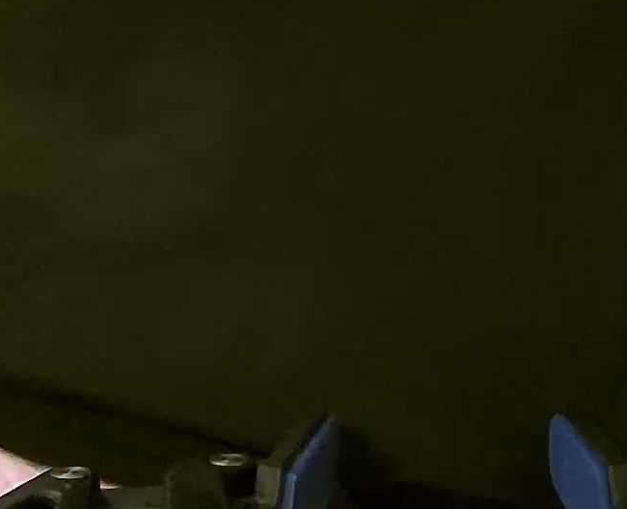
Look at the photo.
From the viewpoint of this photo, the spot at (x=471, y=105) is 0.206 m away.
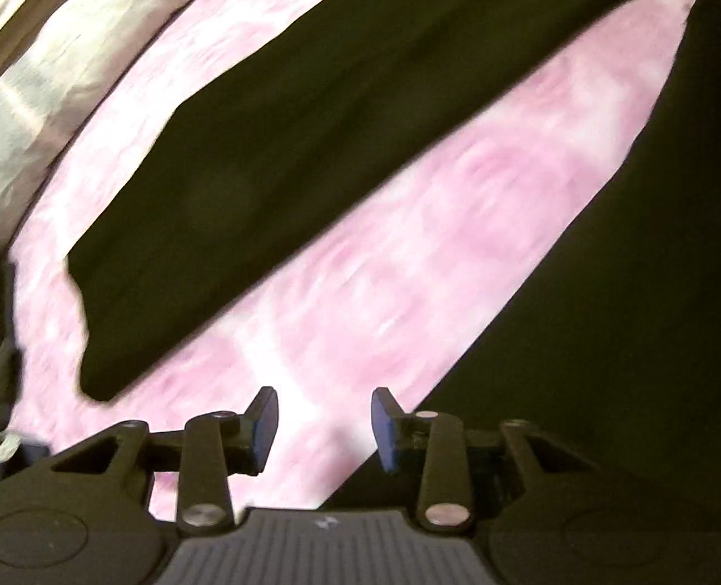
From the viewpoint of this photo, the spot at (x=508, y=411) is 0.202 m away.
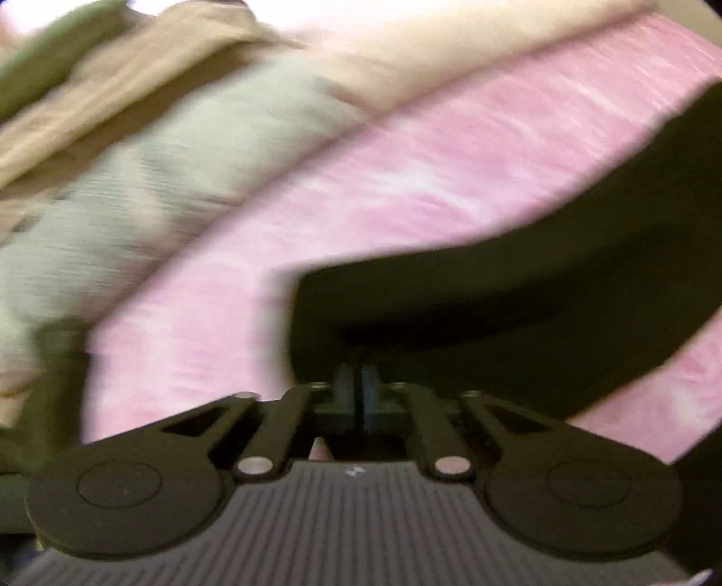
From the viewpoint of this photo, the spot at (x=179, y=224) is 0.388 m away.
